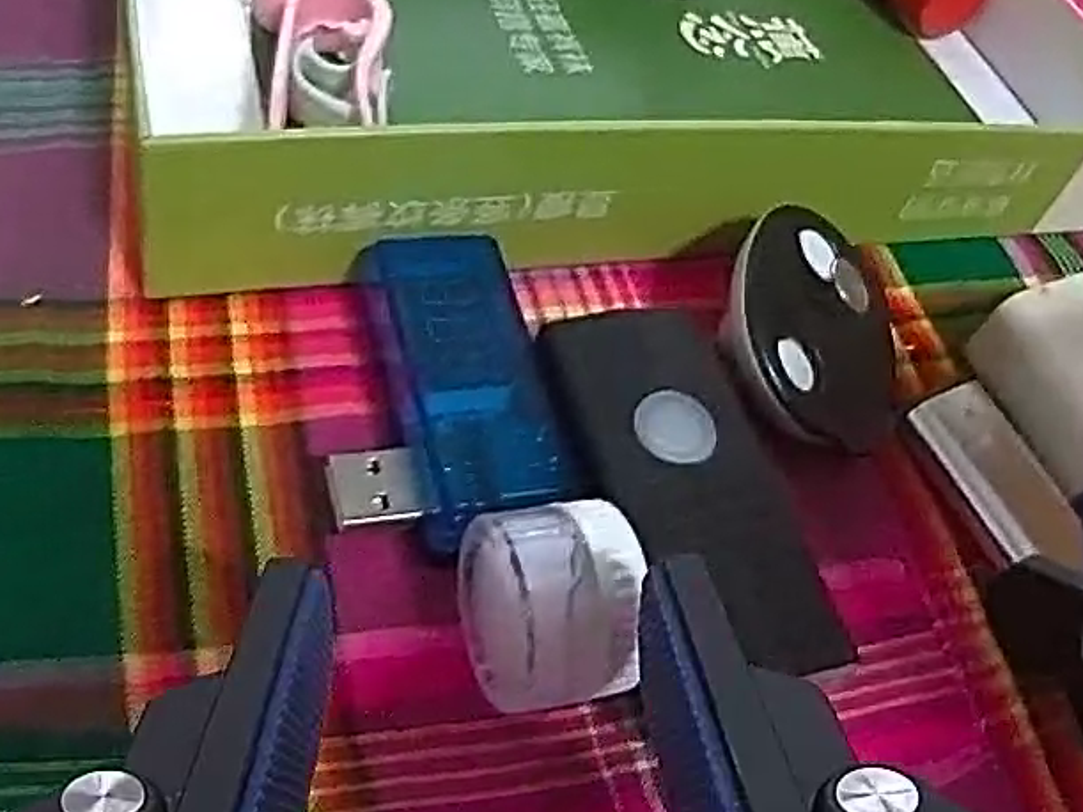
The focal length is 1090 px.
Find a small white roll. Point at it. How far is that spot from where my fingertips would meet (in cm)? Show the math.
Where the fingertips would meet: at (472, 592), depth: about 13.1 cm
Small white roll: at (550, 600), depth: about 13.1 cm
Ahead = object depth - fingertip depth = 13.1 - 13.1 = 0.0 cm
Right of the fingertips: about 1.0 cm
Down from the fingertips: about 0.1 cm
Distance = sqrt(ahead^2 + right^2 + down^2) = sqrt(0.0^2 + 1.0^2 + 0.1^2) = 1.0 cm
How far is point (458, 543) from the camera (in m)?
0.15
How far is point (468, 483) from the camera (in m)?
0.15
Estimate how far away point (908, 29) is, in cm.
29.1
